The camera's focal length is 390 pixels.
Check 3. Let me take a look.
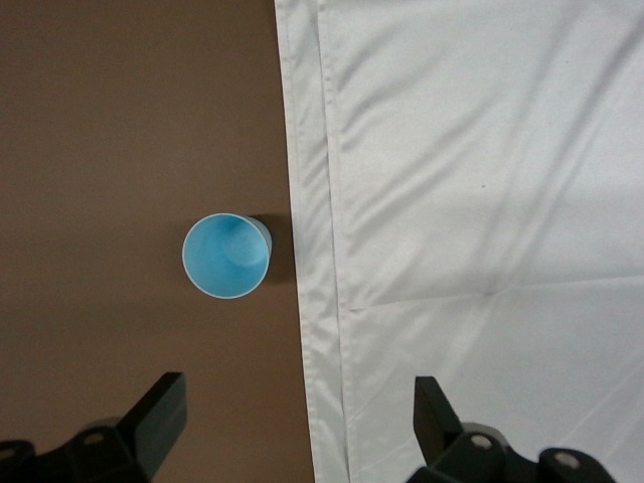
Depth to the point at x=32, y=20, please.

The point at x=32, y=20 sits about 38.7cm away.

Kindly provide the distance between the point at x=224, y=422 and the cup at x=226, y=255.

approx 20.0cm

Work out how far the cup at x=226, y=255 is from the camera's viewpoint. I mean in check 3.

Around 42.2cm.

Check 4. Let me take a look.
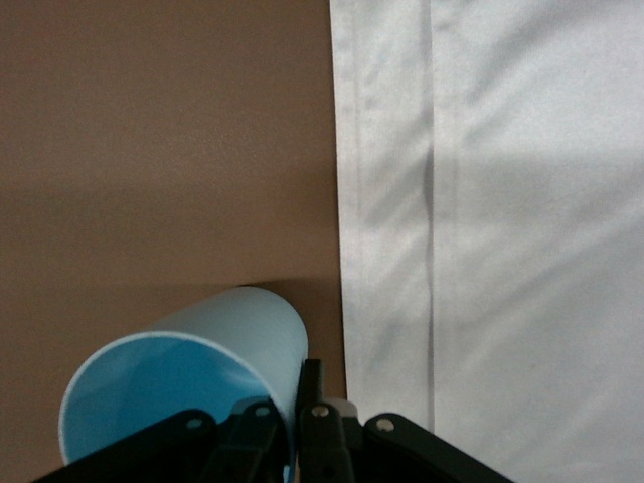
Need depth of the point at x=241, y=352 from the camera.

Close to 11.6cm.

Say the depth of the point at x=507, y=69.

It's roughly 16.8cm from the lens.

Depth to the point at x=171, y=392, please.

Looks like 17.4cm.

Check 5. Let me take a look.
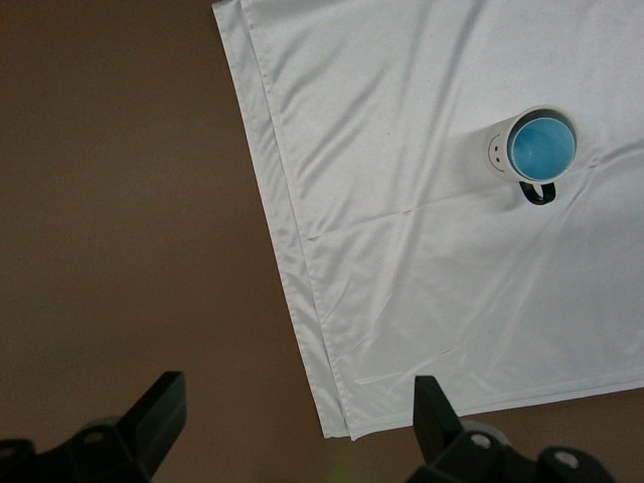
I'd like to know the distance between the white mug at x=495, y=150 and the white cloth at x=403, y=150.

Estimated: 12.4cm.

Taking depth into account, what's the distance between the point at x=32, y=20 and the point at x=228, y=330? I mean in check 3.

It's about 37.2cm.

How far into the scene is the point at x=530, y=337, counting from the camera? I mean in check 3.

Estimated at 43.0cm.

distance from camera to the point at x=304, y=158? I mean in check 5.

56.9cm, roughly.

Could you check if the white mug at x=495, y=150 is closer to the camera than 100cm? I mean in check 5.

Yes.

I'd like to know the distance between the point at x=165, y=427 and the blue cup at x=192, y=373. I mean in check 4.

About 8.4cm, straight-line.

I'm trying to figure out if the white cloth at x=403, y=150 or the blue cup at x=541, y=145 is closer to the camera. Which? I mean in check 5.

That's the blue cup.

